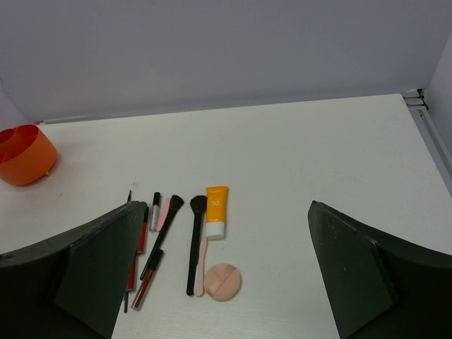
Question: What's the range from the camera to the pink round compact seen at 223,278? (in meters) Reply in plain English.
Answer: The depth is 0.442 m.

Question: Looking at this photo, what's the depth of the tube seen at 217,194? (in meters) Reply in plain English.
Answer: About 0.545 m.

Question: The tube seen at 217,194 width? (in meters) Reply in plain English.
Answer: roughly 0.035 m

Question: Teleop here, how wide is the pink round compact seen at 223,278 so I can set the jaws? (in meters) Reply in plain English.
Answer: I'd say 0.059 m.

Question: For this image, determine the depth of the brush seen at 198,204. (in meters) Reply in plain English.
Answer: Its depth is about 0.540 m.

